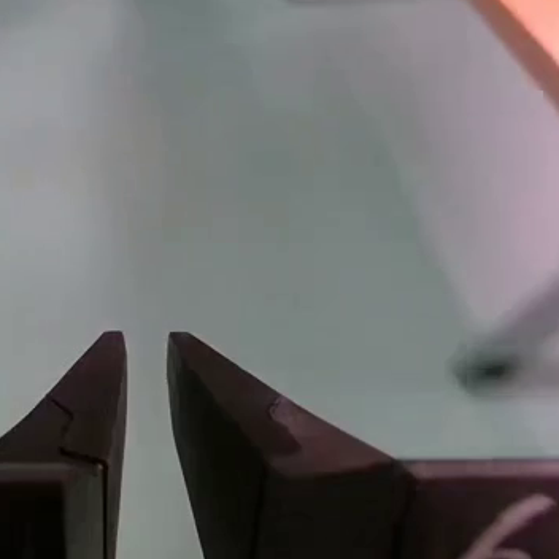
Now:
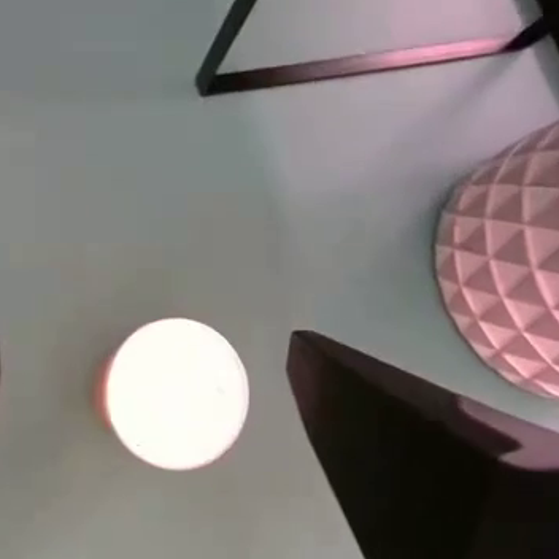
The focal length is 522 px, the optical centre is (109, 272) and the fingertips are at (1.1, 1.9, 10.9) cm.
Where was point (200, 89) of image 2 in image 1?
[459, 380]
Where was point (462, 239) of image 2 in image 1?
out of view
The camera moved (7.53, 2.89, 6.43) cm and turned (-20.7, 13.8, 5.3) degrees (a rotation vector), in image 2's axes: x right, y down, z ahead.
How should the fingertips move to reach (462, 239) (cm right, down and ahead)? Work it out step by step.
Same point in image 1: out of view, so can't triangulate
Estimated depth ≈ 23.2 cm
Right of the camera ≈ 15.9 cm
Down from the camera ≈ -1.5 cm
From the fingertips = (right, down, depth) - fingertips = (15.9, -1.5, 23.2) - (1.1, 1.9, 10.9) = (14.8, -3.4, 12.3) cm
Between the fingers? no
